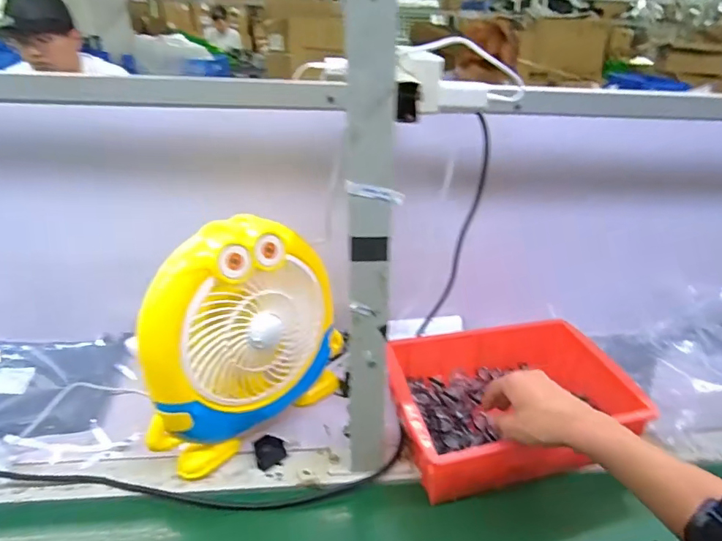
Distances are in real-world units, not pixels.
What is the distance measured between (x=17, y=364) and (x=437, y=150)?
67.4cm

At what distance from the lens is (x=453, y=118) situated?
0.563 m

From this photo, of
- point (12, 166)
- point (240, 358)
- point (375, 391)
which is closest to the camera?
point (375, 391)

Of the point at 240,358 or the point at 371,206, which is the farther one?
the point at 240,358

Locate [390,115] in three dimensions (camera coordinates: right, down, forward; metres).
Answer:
(0.024, -0.123, 0.370)

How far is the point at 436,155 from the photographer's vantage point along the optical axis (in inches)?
23.62

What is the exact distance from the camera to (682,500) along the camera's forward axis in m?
0.340

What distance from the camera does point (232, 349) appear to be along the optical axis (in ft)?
1.759

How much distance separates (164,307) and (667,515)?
48.3cm

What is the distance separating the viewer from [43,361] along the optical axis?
2.417 ft

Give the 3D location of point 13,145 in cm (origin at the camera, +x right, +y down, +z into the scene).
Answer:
(-63.3, -22.9, 91.9)

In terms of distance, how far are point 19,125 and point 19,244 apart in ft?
0.718

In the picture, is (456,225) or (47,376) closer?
(456,225)

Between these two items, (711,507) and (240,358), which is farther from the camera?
(240,358)

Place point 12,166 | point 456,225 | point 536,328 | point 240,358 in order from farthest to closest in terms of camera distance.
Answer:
1. point 12,166
2. point 536,328
3. point 456,225
4. point 240,358

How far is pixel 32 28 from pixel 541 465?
1659mm

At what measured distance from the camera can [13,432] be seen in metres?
0.605

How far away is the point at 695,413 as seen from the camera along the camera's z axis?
0.580 metres

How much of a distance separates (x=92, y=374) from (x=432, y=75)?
640mm

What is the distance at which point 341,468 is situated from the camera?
22.06 inches

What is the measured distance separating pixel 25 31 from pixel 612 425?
66.55 inches

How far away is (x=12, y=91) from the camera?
82.6cm

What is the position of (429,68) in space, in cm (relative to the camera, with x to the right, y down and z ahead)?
(6.4, -18.7, 43.1)
